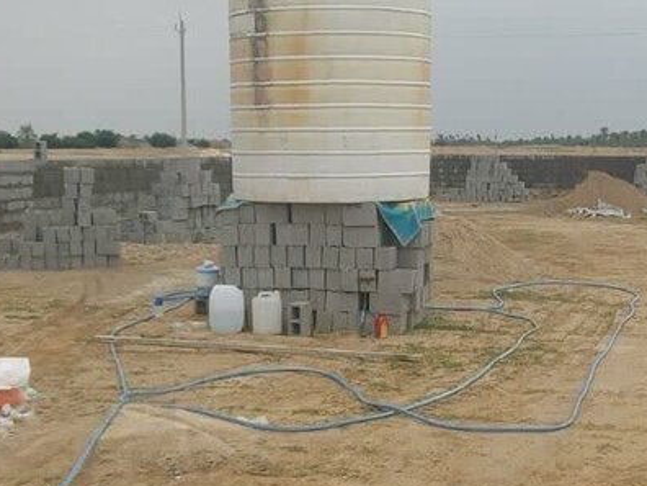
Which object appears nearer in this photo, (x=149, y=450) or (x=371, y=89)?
(x=149, y=450)

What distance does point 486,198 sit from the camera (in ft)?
115

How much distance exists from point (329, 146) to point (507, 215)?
65.9 ft

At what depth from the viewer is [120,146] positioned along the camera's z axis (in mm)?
66757

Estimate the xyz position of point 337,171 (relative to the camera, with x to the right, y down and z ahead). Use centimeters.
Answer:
(14, -70, 933)

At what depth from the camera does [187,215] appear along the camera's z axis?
20.2 m

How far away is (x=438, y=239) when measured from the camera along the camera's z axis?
51.4 feet

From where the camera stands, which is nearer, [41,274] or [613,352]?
[613,352]

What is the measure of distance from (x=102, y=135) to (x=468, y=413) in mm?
62554

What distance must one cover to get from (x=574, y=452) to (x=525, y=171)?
104 ft

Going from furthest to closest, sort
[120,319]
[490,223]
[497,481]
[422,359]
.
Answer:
[490,223] → [120,319] → [422,359] → [497,481]

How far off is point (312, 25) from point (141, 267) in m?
7.51

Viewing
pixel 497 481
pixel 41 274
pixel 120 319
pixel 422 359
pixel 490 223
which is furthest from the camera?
pixel 490 223

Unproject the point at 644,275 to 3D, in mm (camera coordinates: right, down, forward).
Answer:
(4854, 494, 14466)

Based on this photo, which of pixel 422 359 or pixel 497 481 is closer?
pixel 497 481

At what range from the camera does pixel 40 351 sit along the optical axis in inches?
365

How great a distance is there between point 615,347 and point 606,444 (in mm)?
3101

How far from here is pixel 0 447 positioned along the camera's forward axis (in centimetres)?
627

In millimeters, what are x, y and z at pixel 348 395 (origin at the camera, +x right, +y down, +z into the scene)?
(195, 1153, 7413)

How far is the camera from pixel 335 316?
974 cm

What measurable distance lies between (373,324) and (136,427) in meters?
3.61

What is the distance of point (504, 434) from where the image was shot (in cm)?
640

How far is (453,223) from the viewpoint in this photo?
16.2 metres
